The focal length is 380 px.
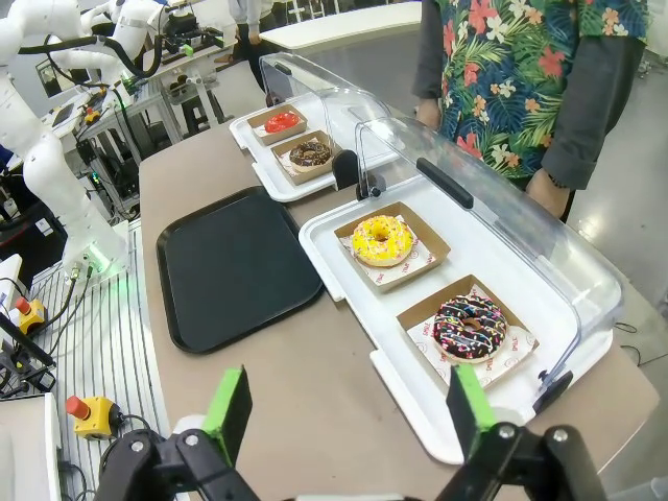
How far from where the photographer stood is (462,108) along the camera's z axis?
0.68 meters

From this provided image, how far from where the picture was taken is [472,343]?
0.42 metres

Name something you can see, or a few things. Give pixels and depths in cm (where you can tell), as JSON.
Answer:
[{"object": "yellow donut", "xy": [380, 240], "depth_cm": 58.1}, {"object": "raised clear lid", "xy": [501, 224]}, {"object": "black tray", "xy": [235, 266], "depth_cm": 63.6}]

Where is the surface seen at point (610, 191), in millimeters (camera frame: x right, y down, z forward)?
(1536, -371, 1684)

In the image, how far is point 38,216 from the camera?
1.40m

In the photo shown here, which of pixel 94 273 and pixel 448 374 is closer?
pixel 448 374

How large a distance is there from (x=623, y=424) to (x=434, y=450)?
25.5 cm

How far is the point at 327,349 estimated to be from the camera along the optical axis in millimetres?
499

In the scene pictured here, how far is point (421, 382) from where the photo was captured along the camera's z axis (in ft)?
1.43

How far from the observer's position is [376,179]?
632 millimetres

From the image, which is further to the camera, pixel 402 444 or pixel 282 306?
pixel 282 306

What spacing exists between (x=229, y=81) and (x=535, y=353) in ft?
11.21

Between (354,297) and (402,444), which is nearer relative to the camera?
(402,444)

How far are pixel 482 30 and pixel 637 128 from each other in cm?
258.3

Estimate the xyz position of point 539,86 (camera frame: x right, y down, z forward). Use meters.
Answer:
(0.345, -0.291, 0.525)

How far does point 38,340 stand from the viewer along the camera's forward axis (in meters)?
0.78

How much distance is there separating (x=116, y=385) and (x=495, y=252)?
2.529 feet

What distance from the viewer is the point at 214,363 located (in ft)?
1.67
